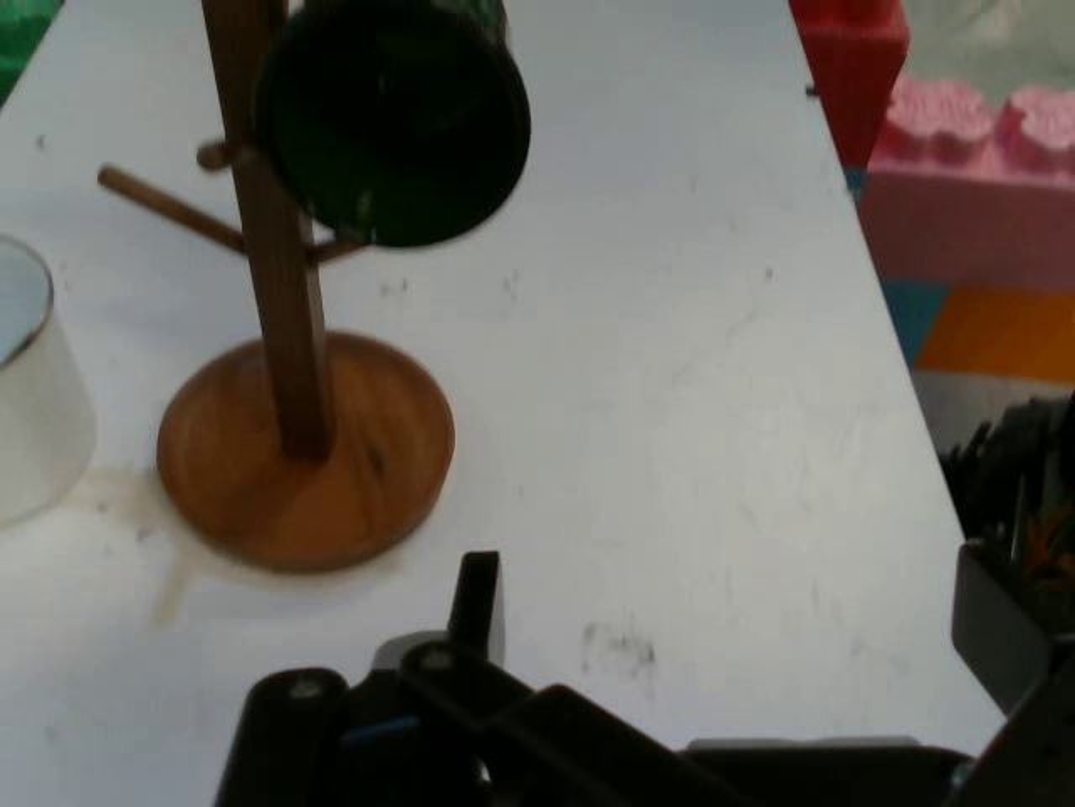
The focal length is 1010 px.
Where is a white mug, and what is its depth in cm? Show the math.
Position in the image: (27, 387)
Opposite edges: (47, 268), (47, 506)
Apparent size = 506 - 268 = 238 px
Actual size ≈ 11.9 cm
Distance = focal length × actual size / apparent size = 1010 × 11.9 / 238 = 50.5 cm
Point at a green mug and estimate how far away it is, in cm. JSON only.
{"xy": [397, 116], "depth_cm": 39.1}
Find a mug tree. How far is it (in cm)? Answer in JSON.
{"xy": [308, 451], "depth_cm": 51.9}
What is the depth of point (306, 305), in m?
0.44
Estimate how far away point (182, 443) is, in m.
0.52
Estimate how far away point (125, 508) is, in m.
0.51
